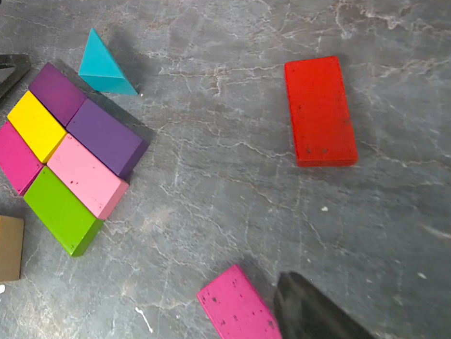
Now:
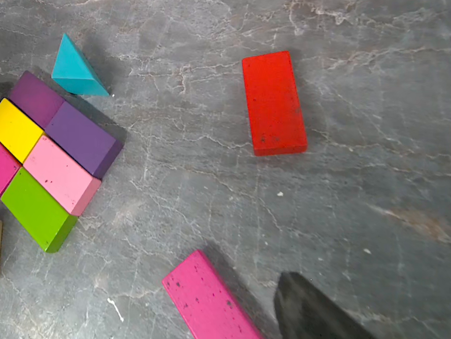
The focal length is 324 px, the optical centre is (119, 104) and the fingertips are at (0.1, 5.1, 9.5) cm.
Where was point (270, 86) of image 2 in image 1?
[316, 93]
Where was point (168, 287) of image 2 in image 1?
[204, 301]
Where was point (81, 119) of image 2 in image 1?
[106, 118]
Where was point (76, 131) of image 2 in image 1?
[101, 131]
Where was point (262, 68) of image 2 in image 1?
[307, 73]
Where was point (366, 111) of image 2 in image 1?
[422, 125]
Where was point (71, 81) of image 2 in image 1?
[99, 79]
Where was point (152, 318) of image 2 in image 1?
[183, 332]
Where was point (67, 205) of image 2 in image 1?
[94, 209]
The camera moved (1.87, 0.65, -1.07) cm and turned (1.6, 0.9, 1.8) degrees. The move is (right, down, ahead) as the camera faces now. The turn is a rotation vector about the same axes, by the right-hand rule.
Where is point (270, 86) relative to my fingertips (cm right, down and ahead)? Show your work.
Match in image 1: (316, 93)
Lens distortion: small
Without the rotation = (316, 93) rotated by (-1.6, -0.9, -1.8) degrees = (309, 96)
Parallax in x = 309 - 270 = 39 px
Pixels from centre = 309 - 119 = 190 px
Depth = (focal length * move right - pixels from centre * move ahead) / parallax = (324 * 1.87 - 190 * (-1.07)) / 39 = (605.88 - (-203.3)) / 39 = 809.18 / 39 = 20.7 cm
Right of the camera = (x - centre x) * depth / focal length = (270 - 119) * 20.7 / 324 = 9.6 cm
Down from the camera = (y - centre y) * depth / focal length = (86 - 104) * 20.7 / 324 = -1.1 cm
Offset = (right, down, depth) - fingertips = (9.6, -1.1, 20.7) - (0.1, 5.1, 9.5) = (9.5, -6.2, 11.2) cm
Would closing now pinch that exact spot? no
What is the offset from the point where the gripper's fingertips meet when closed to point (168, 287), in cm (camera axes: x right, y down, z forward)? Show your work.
Match in image 1: (204, 301)
Lens distortion: small
Without the rotation = (204, 301) rotated by (-1.6, -0.9, -1.8) degrees = (206, 310)
Parallax in x = 206 - 168 = 38 px
Pixels from centre = 206 - 119 = 87 px
Depth = (focal length * move right - pixels from centre * move ahead) / parallax = (324 * 1.87 - 87 * (-1.07)) / 38 = (605.88 - (-93.09)) / 38 = 698.97 / 38 = 18.4 cm
Right of the camera ≈ 2.8 cm
Down from the camera ≈ 9.7 cm
Offset = (right, down, depth) - fingertips = (2.8, 9.7, 18.4) - (0.1, 5.1, 9.5) = (2.7, 4.6, 8.9) cm
Would closing now pinch that exact spot? no
